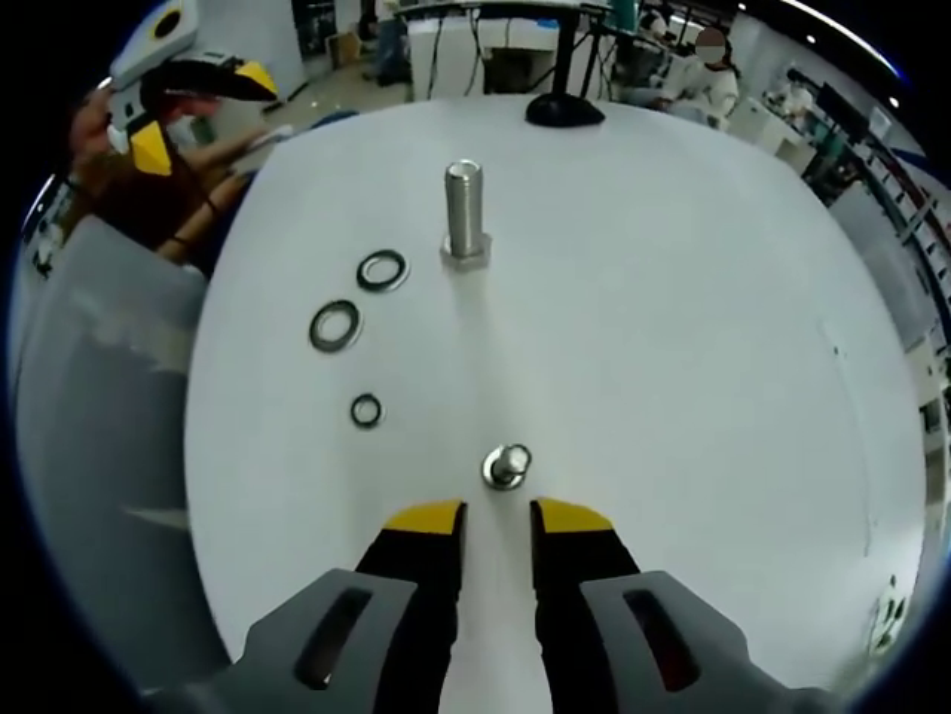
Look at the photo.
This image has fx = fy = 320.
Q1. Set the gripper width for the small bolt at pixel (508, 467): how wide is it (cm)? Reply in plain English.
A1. The width across the small bolt at pixel (508, 467) works out to 2.1 centimetres.

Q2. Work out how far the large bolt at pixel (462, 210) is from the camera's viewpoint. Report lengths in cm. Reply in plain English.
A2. Measured from the camera, the large bolt at pixel (462, 210) is 15.3 centimetres away.

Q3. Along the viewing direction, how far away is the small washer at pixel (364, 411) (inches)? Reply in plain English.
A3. The depth of the small washer at pixel (364, 411) is 6.1 inches.

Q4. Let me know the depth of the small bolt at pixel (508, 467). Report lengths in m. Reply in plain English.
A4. From the viewpoint of this photo, the small bolt at pixel (508, 467) is 0.141 metres away.

